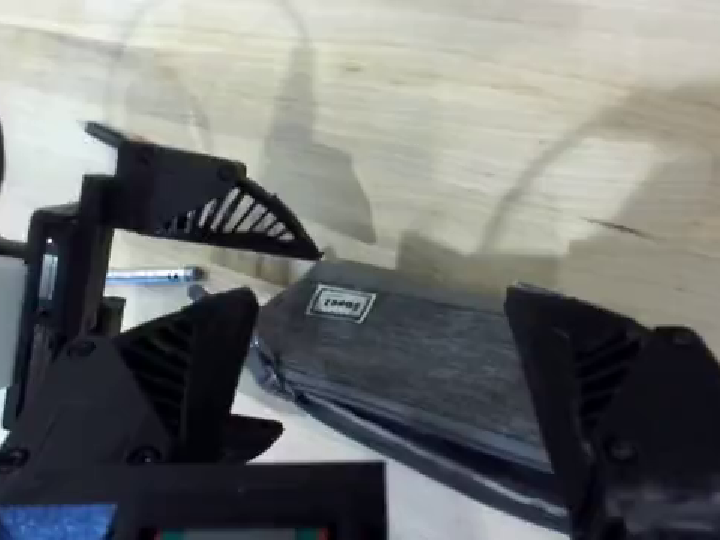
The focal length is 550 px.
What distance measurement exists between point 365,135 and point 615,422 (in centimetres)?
25.0

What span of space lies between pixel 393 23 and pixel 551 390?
0.25 m

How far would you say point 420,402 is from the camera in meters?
0.24

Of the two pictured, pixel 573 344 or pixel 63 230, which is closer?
pixel 573 344

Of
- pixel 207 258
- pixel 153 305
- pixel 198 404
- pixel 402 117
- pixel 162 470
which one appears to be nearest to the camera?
pixel 162 470

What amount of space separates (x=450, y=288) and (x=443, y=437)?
9.5cm

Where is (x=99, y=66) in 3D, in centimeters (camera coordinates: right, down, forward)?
(-19.7, -15.4, 41.9)

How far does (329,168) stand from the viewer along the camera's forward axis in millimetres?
345

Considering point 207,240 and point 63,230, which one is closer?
point 63,230

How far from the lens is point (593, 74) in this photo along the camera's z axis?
0.27 m

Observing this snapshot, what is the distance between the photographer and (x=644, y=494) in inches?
3.90

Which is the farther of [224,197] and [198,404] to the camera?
[224,197]

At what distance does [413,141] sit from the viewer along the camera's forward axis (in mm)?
319

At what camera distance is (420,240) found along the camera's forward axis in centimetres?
32.5

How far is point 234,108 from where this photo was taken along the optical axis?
1.214 feet

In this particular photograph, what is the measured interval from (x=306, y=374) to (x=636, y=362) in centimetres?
16.2

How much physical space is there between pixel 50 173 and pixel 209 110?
17.3 centimetres

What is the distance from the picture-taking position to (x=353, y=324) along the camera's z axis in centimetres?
28.6

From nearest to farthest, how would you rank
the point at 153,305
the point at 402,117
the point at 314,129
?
the point at 402,117, the point at 314,129, the point at 153,305

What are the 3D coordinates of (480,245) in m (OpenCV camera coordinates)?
(0.069, -0.014, 0.309)

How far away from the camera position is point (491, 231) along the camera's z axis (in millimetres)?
306

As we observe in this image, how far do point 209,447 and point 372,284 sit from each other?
0.19 m

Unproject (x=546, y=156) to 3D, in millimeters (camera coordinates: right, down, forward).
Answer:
(99, -60, 287)
